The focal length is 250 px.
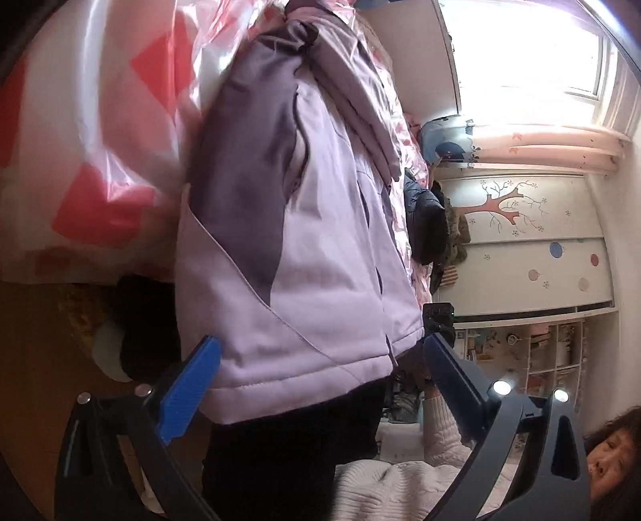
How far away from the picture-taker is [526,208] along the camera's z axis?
142.5 centimetres

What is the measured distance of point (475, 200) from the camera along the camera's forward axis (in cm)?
169.6

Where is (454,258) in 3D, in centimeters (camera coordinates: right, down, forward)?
(97.7, -7.2, 159.6)

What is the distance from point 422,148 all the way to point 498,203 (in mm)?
839

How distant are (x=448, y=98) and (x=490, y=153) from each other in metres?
0.510

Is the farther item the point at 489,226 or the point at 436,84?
the point at 489,226

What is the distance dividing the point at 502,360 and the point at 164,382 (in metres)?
2.355

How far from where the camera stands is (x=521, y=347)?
1.486 meters

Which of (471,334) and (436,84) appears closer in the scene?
(436,84)

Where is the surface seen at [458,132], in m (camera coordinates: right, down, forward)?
(0.912, -0.891, 1.237)

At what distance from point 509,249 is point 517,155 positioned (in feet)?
2.367

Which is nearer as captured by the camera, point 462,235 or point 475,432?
point 475,432

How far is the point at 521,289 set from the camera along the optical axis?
1.381 metres

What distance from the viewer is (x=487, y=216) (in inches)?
64.01

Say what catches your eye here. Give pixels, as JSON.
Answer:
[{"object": "checkered bed cover", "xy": [99, 132]}]

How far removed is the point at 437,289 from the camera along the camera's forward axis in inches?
62.41

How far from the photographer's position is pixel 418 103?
1218 mm

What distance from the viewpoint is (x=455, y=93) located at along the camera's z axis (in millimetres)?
1047
